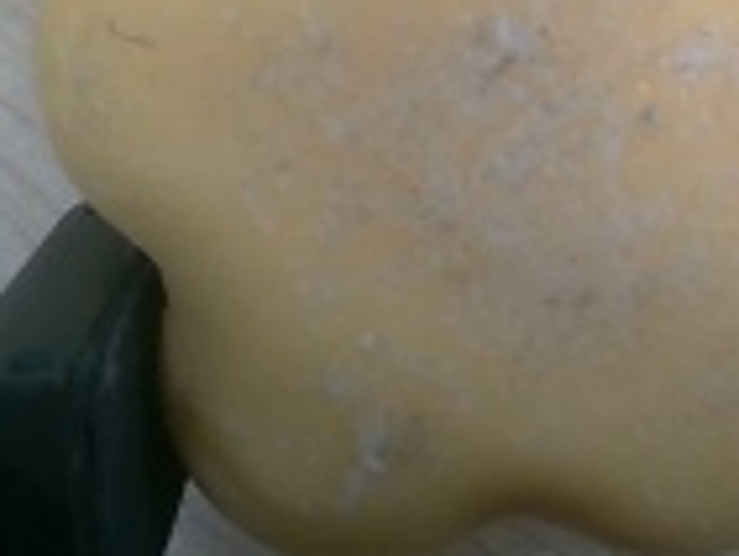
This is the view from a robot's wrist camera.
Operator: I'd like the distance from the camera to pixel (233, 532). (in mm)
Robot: 114 mm
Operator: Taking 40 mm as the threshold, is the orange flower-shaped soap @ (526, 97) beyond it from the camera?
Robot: Yes
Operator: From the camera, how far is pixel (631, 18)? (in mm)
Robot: 65 mm
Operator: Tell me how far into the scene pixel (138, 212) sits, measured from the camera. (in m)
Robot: 0.073 m
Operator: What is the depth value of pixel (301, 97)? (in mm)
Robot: 68 mm
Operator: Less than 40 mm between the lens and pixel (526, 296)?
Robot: No
